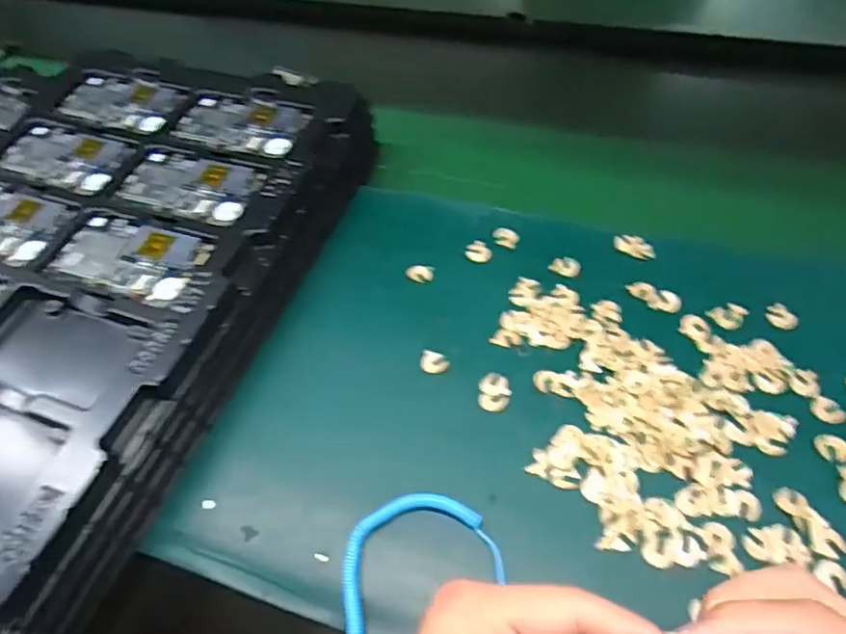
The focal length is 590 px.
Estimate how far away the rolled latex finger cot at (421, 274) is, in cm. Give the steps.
Opposite edges: (405, 271), (433, 276)
Actual size: about 2.4 cm
Size in the image = sqrt((433 - 405)^2 + (276 - 271)^2) = 28 px
Depth = focal length * actual size / size in the image = 590 * 2.4 / 28 = 50.6 cm
